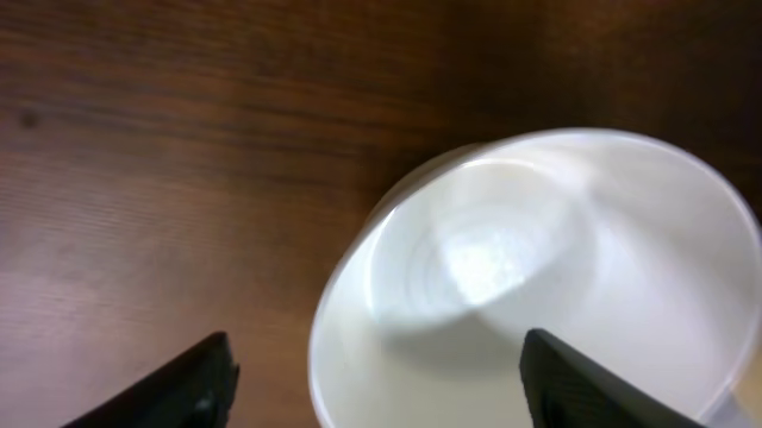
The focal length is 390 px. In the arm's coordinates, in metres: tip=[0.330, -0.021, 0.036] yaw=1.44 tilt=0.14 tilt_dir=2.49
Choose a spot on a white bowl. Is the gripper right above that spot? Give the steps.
White bowl: at (573, 232)
Where the gripper would land: (370, 269)
Offset right in the picture ≈ 0.073 m
Offset up in the picture ≈ 0.014 m
Picture right, in the arm's axes = (cos(yaw), sin(yaw)) = (cos(1.44), sin(1.44)) = (0.130, 0.991)
Picture up, in the arm's axes = (-sin(yaw), cos(yaw)) = (-0.991, 0.130)
Move = offset right × picture right + offset up × picture up = 0.073 × (0.130, 0.991) + 0.014 × (-0.991, 0.130) = (-0.004, 0.074) m
Goal = tip + move = (0.330, -0.021) + (-0.004, 0.074) = (0.326, 0.053) m
Distance to move = √((-0.004)² + 0.074²) = 0.074 m
Lined up (within 0.02 m)? 0.074 ≥ 0.02, so no
